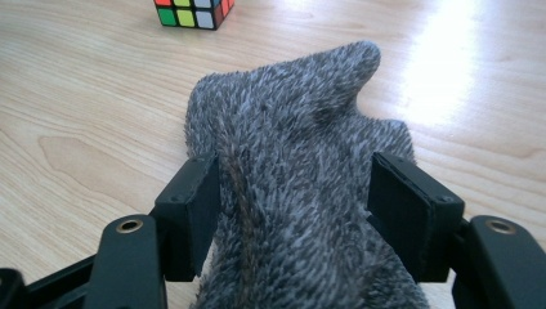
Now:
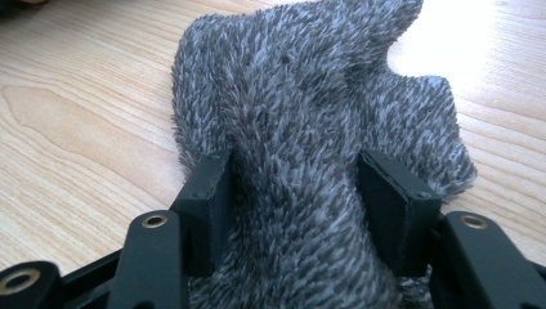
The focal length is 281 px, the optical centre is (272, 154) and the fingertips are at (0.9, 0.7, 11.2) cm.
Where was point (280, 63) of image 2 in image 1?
[259, 111]
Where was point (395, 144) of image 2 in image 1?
[367, 175]
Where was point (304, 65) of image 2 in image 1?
[279, 110]
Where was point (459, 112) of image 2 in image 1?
[420, 147]
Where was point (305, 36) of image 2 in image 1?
[280, 89]
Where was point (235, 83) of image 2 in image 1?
[225, 128]
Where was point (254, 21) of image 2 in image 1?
[241, 81]
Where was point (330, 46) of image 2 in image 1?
[300, 96]
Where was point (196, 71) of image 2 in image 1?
[199, 125]
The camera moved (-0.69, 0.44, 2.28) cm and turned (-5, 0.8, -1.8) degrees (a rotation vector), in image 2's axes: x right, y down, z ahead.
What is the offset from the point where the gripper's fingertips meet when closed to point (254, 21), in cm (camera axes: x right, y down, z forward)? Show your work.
In image 1: (241, 81)
Lens distortion: small
Corrected for the turn = (241, 81) rotated by (5, -0.8, 1.8) degrees = (239, 53)
Parallax in y = 53 − 21 = 32 px
Pixels from centre = 53 − 154 = -101 px
Depth = (focal length × move down − pixels from centre × move ahead) / parallax = (281 × 0.44 − (-101) × 2.28) / 32 = (123.64 − (-230.28)) / 32 = 353.92 / 32 = 11.1 cm
Right of the camera = (x − centre x) × depth / focal length = (254 − 272) × 11.1 / 281 = -0.7 cm
Down from the camera = (y − centre y) × depth / focal length = (21 − 154) × 11.1 / 281 = -5.3 cm
From the fingertips = (right, down, depth) − fingertips = (-0.7, -5.3, 11.1) − (0.9, 0.7, 11.2) = (-1.6, -6.0, -0.1) cm
Between the fingers? no
